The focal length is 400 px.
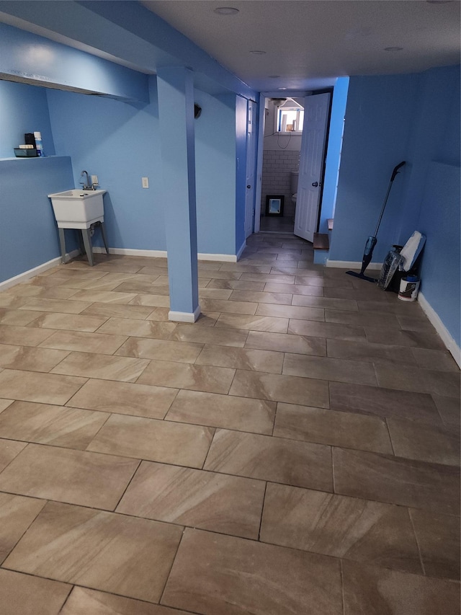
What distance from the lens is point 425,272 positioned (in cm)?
408

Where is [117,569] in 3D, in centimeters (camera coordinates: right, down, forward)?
(-46, 107, 162)

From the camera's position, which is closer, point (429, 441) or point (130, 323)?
point (429, 441)

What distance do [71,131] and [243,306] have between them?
3.31 m

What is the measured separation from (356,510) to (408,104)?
4398mm

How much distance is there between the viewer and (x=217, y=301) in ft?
13.8

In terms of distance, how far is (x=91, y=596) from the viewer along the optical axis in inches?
59.7

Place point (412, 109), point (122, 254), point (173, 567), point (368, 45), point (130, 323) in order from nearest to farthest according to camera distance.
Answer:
point (173, 567)
point (368, 45)
point (130, 323)
point (412, 109)
point (122, 254)

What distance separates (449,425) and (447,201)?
2.21 metres

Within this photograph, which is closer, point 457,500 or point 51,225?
point 457,500

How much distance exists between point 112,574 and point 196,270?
252cm

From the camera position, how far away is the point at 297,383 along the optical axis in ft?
9.17

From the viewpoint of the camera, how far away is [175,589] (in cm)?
155

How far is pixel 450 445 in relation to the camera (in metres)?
2.26

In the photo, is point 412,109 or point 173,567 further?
point 412,109

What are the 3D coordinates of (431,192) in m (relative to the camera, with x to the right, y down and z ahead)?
(2.11, -1.21, 4.16)

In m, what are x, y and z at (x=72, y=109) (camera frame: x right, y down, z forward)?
(-1.99, -2.50, 4.99)

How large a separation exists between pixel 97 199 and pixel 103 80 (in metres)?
1.54

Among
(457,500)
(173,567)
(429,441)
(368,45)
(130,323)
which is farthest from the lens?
(130,323)

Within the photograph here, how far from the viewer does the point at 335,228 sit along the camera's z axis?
17.0ft

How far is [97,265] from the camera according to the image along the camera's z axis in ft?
17.2

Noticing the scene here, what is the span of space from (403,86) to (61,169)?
4.22m

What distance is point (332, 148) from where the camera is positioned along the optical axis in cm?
580
